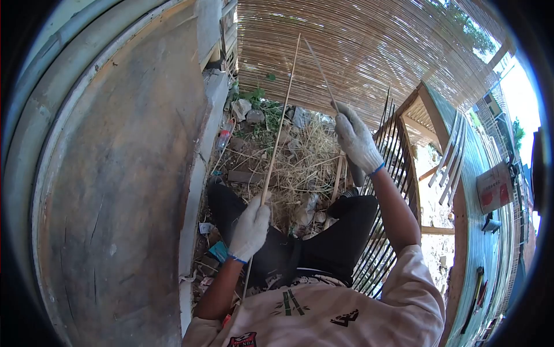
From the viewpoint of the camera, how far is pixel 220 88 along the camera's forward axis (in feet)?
3.156

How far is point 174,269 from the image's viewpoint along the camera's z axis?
532 millimetres

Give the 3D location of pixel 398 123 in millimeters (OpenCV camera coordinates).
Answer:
(641, -242, 729)

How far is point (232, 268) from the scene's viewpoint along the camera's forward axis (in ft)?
1.044

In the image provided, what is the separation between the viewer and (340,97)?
3.634 feet

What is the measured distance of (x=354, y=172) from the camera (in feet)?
1.422

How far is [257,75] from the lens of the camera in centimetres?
106.9

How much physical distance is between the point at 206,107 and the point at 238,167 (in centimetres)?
40.0

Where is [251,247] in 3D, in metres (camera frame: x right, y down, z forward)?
(-0.046, 0.153, 0.330)

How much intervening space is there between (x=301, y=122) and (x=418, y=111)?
82.6cm

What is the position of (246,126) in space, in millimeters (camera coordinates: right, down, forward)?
(-186, -297, 1158)

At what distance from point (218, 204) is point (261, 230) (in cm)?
68.0

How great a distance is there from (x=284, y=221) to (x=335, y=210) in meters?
0.305

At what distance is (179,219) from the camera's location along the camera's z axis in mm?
613

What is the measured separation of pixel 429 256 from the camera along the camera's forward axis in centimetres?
104.2

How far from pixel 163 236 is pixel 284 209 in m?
0.681

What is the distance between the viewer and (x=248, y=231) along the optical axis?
1.112 ft
